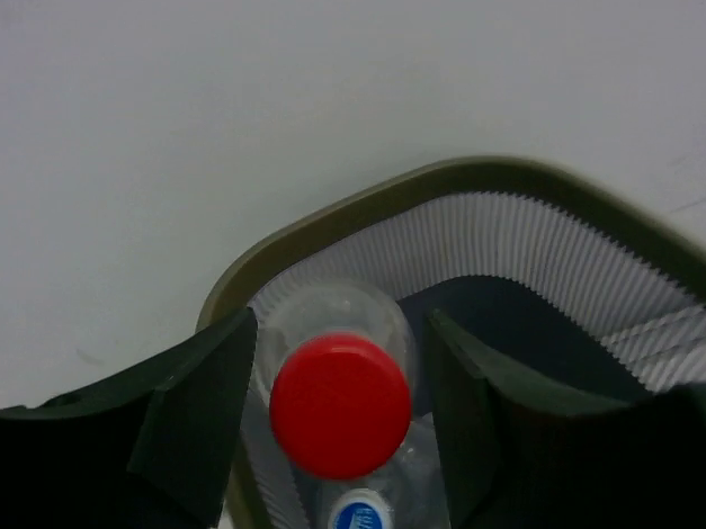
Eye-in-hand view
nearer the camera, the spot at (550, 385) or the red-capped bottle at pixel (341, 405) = The spot at (550, 385).
